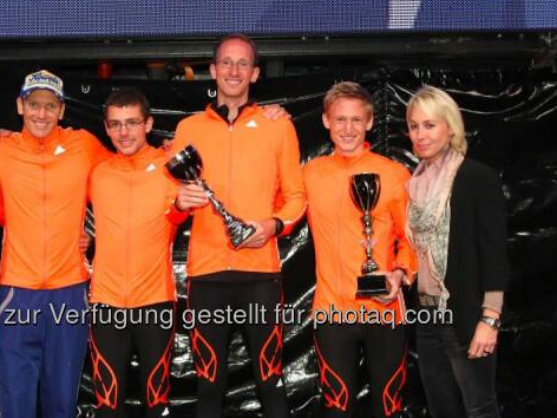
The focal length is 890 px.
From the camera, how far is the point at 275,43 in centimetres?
469

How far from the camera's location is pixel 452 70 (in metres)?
5.30

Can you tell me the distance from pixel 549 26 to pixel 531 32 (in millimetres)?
91

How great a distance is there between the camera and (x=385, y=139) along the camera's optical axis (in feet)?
17.6

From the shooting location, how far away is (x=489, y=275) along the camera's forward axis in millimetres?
3689

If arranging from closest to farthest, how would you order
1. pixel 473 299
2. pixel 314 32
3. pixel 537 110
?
pixel 473 299 < pixel 314 32 < pixel 537 110

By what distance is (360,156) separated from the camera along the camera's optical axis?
3.89 metres

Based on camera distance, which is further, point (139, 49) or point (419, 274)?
point (139, 49)

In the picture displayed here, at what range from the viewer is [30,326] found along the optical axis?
12.4ft

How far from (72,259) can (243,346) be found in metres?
1.75

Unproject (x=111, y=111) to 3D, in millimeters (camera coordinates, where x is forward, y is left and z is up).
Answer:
(3846, 730, 425)

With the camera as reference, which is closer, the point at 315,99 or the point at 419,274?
the point at 419,274

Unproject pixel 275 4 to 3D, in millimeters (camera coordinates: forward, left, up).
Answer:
(4595, 17, 1057)

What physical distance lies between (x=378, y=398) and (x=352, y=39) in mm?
1930

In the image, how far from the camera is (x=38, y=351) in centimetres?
386

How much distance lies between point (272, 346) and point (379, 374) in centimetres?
47

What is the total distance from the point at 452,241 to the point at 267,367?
0.96 meters

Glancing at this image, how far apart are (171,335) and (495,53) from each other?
7.59 ft

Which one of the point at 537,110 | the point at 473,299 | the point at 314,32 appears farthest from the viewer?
the point at 537,110

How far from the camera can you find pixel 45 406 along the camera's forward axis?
392 cm

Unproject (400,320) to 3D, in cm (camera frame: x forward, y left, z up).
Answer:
(378, -52, -47)

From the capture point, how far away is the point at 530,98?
5419 millimetres

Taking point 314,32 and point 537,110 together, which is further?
point 537,110
